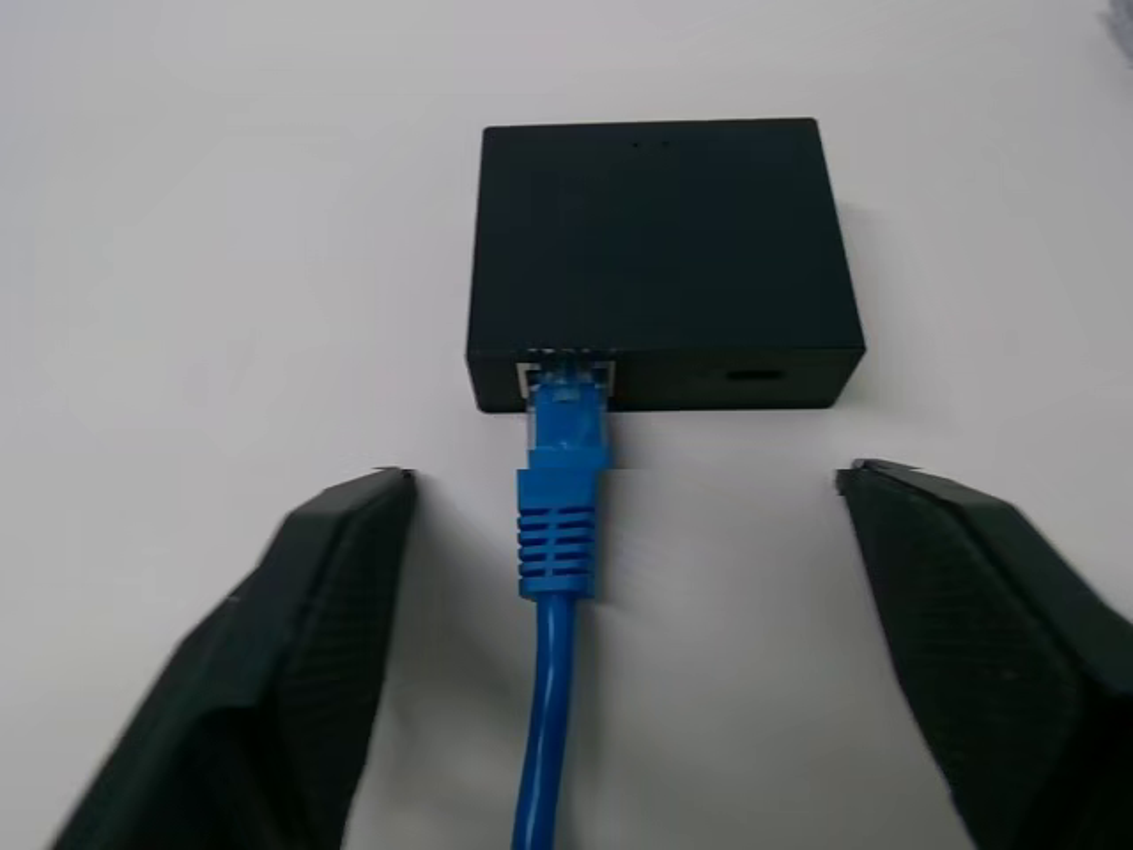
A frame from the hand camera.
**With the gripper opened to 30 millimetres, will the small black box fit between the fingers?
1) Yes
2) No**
2

